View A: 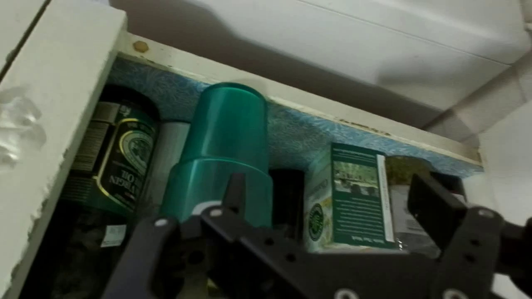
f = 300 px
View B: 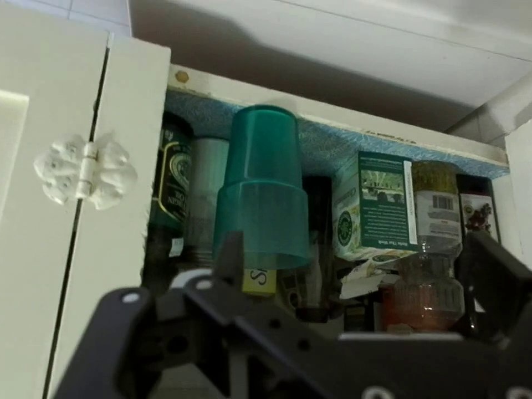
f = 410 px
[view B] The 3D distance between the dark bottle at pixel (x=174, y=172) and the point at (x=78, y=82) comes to 11.0cm.
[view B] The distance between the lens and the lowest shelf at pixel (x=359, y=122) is 41.9cm.
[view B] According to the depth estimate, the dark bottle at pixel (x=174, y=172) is 37.7cm from the camera.
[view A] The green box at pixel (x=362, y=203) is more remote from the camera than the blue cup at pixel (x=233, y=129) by 7.9cm.
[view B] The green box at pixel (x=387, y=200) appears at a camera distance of 44.8cm.
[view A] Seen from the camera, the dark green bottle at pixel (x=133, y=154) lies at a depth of 25.8cm.
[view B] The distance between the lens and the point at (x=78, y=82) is 30.2cm.
